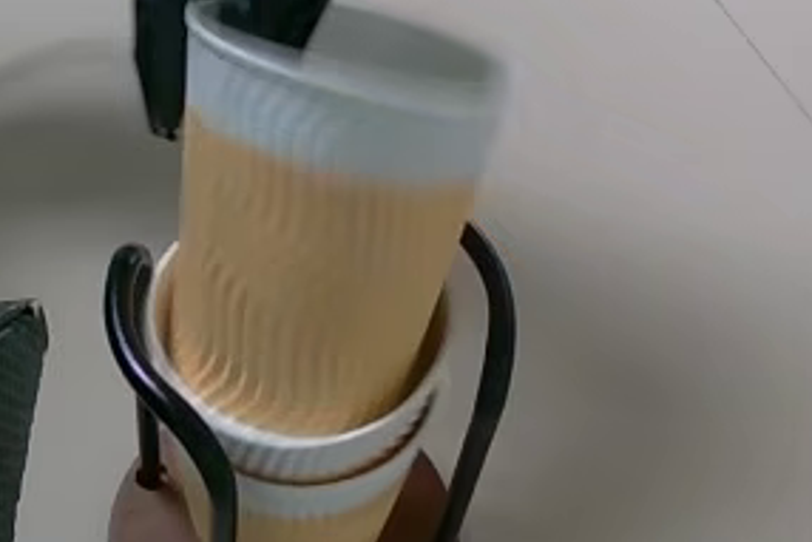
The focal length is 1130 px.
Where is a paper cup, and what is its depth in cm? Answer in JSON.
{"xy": [333, 154], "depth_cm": 20.8}
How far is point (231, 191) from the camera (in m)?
0.22
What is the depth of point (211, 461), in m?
0.24
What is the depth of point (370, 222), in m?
0.22
